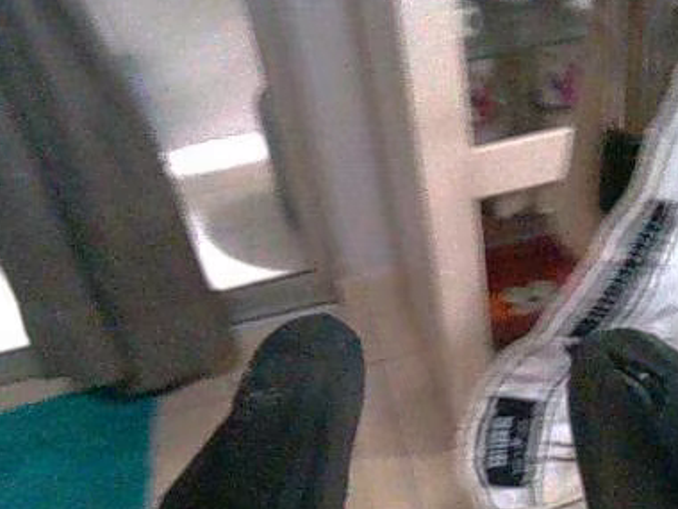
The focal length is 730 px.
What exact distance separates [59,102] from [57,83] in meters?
0.024

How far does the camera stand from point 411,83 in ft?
2.539

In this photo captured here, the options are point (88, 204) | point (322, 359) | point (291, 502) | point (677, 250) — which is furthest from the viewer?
point (88, 204)

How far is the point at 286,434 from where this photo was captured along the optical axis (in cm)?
6.8

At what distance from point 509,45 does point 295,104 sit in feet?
1.200

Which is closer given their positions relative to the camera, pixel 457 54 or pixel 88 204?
pixel 457 54

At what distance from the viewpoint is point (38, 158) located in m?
1.011

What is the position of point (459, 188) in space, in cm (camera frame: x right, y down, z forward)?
(13.8, -7.5, 82.8)

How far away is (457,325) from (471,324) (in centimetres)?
1.8

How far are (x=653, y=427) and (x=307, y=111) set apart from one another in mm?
1057

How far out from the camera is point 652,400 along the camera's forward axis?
0.097 m

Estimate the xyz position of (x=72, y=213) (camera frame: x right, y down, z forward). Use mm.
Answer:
(-370, -55, 1048)

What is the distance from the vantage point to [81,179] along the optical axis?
102.0 centimetres

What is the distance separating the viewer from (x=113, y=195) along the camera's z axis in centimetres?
103.3

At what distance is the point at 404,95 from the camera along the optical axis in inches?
31.67

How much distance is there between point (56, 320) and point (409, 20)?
0.703 metres

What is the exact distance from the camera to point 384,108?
0.943 m

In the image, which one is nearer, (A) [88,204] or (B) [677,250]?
(B) [677,250]

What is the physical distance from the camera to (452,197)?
834 millimetres

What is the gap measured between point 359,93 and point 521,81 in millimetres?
276

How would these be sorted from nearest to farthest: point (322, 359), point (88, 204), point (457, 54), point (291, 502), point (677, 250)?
1. point (291, 502)
2. point (322, 359)
3. point (677, 250)
4. point (457, 54)
5. point (88, 204)

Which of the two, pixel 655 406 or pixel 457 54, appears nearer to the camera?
pixel 655 406

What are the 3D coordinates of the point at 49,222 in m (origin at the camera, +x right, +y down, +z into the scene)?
(-0.398, -0.042, 1.039)
